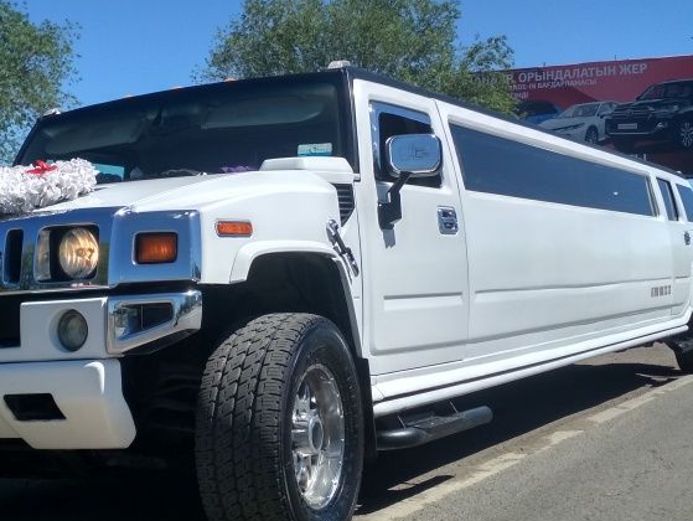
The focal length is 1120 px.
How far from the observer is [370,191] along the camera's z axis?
542 cm

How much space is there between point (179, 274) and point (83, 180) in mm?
891

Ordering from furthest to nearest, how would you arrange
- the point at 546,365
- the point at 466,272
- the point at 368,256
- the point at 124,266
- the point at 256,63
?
the point at 256,63 → the point at 546,365 → the point at 466,272 → the point at 368,256 → the point at 124,266

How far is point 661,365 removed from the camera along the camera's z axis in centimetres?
1299

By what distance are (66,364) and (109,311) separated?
253 mm

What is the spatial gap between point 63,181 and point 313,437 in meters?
1.49

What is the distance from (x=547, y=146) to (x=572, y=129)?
36.5 m

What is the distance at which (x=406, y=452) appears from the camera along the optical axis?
296 inches

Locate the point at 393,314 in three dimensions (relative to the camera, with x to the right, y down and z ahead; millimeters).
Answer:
(227, 261, 5537)

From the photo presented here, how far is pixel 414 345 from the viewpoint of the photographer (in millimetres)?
5777

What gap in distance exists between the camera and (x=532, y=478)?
21.0 feet

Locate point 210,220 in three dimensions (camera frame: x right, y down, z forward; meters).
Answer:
(-0.52, -0.15, 4.22)

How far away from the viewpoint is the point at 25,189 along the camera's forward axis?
4.43 m

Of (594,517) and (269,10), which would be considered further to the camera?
(269,10)

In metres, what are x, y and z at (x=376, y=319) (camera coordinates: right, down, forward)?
(0.14, 0.28, 5.35)

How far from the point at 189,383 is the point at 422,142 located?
63.6 inches

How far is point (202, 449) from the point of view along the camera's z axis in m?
4.22

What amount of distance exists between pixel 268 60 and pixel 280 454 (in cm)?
2079

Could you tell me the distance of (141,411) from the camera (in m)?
4.50

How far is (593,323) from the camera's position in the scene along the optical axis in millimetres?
8817

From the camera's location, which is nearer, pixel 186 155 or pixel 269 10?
pixel 186 155

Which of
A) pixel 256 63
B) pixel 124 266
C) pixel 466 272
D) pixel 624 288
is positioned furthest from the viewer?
pixel 256 63
